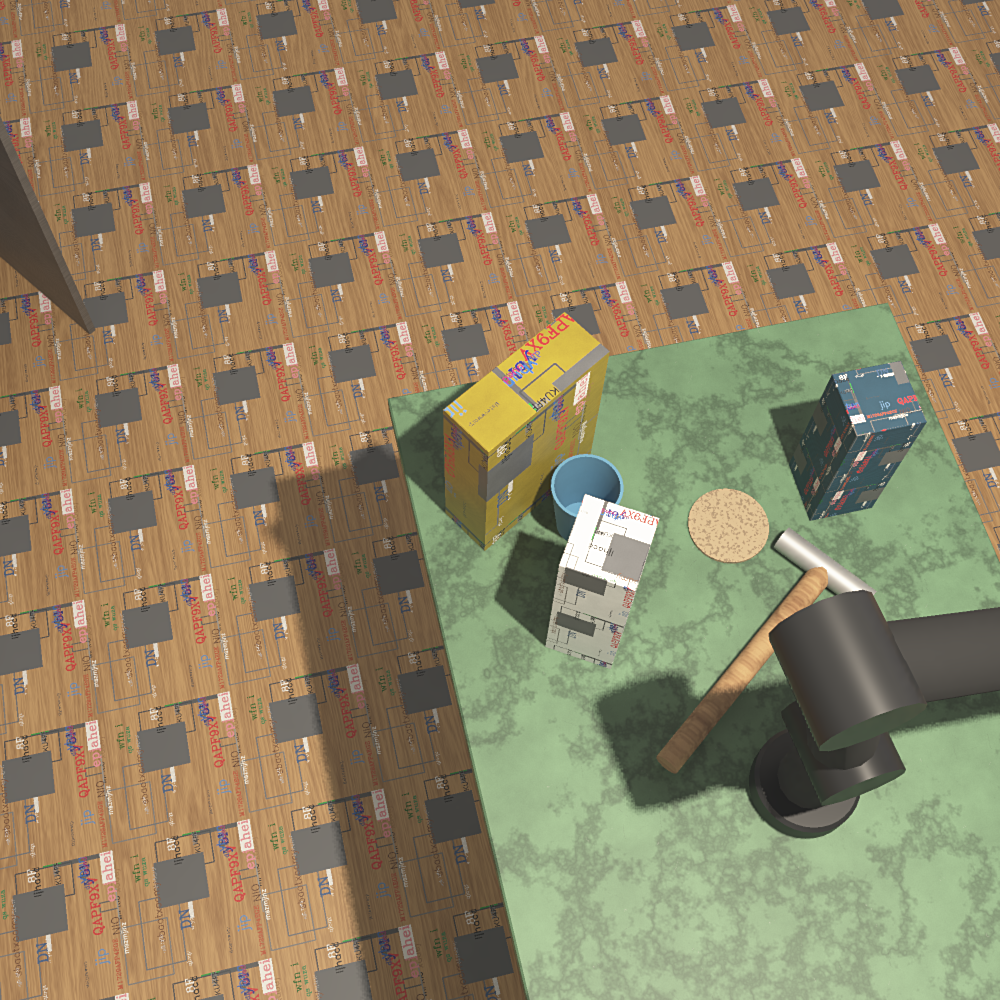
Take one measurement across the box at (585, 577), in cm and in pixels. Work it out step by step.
Physical span ≈ 7.0 cm
Endpoints: (559, 569), (635, 593)
Span in the image = √((635 − 559)² + (593 − 569)²) = 80 px
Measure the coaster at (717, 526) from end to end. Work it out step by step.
Physical span ≈ 8.5 cm
Endpoints: (688, 526), (768, 526)
Span in the image = 768 − 688 = 80 px
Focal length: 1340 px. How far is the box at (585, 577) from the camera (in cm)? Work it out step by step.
Distance from the camera = focal length × physical span ÷ span in the image = 1340 × 7.0 ÷ 80 = 117.2 cm
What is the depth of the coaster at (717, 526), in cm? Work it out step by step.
Distance from the camera = focal length × physical span ÷ span in the image = 1340 × 8.5 ÷ 80 = 142.4 cm
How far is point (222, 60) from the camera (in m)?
2.738
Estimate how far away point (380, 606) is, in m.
2.230
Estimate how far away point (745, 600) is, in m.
1.392
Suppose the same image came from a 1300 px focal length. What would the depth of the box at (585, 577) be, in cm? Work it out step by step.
Distance from the camera = focal length × physical span ÷ span in the image = 1300 × 7.0 ÷ 80 = 113.8 cm
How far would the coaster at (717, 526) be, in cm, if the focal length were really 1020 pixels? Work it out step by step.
Distance from the camera = focal length × physical span ÷ span in the image = 1020 × 8.5 ÷ 80 = 108.4 cm
